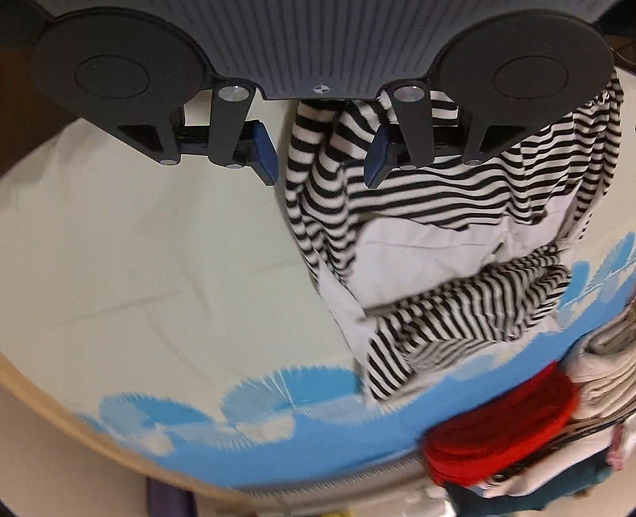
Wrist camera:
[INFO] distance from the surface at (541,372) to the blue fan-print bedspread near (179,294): 112.6 cm
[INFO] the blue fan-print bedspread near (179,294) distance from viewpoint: 28.7 cm
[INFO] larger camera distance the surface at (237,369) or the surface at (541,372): the surface at (541,372)
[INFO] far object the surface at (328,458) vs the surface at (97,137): the surface at (328,458)
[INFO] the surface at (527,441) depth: 60.8 cm
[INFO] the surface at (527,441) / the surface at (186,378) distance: 96.0 cm
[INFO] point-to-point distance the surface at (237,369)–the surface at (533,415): 93.7 cm
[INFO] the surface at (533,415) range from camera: 67.0 cm
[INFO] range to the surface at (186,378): 37.7 cm
